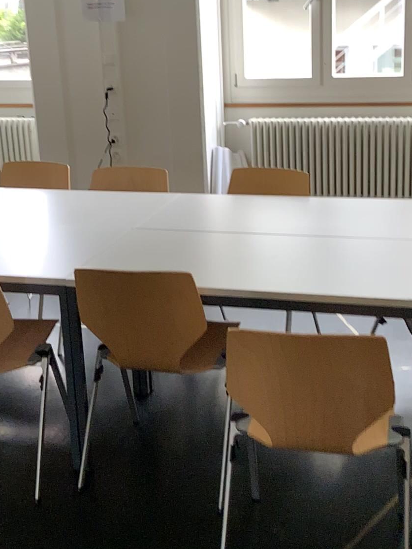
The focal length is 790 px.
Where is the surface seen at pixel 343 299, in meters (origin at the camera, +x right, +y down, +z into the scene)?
(0.42, 0.08, 2.40)

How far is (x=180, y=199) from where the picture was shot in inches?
139

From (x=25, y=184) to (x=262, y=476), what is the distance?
2.12m

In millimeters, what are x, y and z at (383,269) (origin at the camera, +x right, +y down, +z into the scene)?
(598, -16, 2630)

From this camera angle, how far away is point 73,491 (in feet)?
9.12

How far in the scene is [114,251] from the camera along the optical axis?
9.94ft

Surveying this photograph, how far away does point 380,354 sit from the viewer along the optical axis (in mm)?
2010

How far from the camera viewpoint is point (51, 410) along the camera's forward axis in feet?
10.6

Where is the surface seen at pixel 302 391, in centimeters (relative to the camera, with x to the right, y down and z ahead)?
(25, 30, 206)

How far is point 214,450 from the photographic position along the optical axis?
2957mm

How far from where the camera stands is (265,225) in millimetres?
3103

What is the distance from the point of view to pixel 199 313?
2565mm

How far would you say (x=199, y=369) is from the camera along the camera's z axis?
2714 mm
